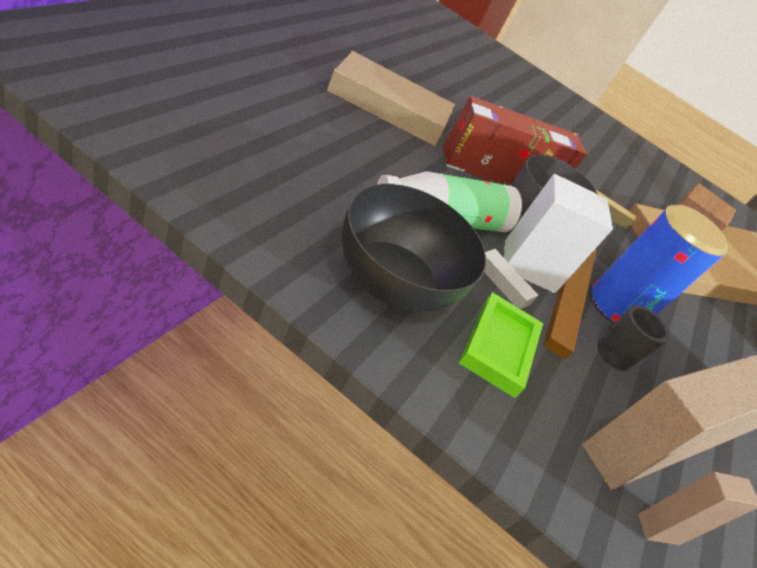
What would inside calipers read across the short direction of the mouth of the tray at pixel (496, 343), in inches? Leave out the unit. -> 1.6
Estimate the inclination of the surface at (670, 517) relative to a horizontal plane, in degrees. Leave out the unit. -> 90
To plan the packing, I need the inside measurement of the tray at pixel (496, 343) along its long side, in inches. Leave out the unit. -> 2.8
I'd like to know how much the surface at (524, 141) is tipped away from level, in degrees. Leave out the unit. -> 90
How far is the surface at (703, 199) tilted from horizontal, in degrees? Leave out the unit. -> 1
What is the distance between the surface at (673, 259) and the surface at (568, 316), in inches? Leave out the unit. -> 4.2
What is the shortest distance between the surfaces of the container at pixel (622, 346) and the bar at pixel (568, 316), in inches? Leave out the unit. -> 1.1
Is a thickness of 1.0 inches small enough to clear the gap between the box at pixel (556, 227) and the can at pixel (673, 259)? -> yes
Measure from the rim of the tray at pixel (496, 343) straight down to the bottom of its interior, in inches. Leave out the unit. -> 0.3
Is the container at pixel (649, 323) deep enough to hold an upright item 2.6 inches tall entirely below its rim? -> no
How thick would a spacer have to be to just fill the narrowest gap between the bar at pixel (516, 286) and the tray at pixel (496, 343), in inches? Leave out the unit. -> 0.7
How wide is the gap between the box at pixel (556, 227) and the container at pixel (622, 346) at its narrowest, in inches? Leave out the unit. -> 2.4
